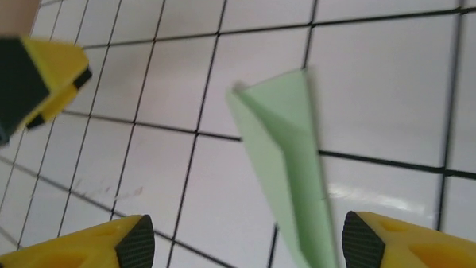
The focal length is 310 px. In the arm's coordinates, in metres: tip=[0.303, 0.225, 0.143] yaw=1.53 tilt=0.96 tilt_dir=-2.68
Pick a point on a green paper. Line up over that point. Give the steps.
Green paper: pixel (272, 114)
Spot straight below the gripper: (368, 224)
Error right in the picture ≈ -0.063 m
Error up in the picture ≈ 0.086 m
Picture right, in the arm's axes = (cos(yaw), sin(yaw)) = (cos(1.53), sin(1.53)) = (0.041, 0.999)
Picture up, in the arm's axes = (-sin(yaw), cos(yaw)) = (-0.999, 0.041)
Move = error right · picture right + error up · picture up = -0.063 · (0.041, 0.999) + 0.086 · (-0.999, 0.041) = (-0.088, -0.059) m
New position = tip + move = (0.303, 0.225) + (-0.088, -0.059) = (0.215, 0.166) m
Length of the move = √((-0.088)² + (-0.059)²) = 0.106 m
Lined up already (within 0.02 m)? 0.106 ≥ 0.02, so no
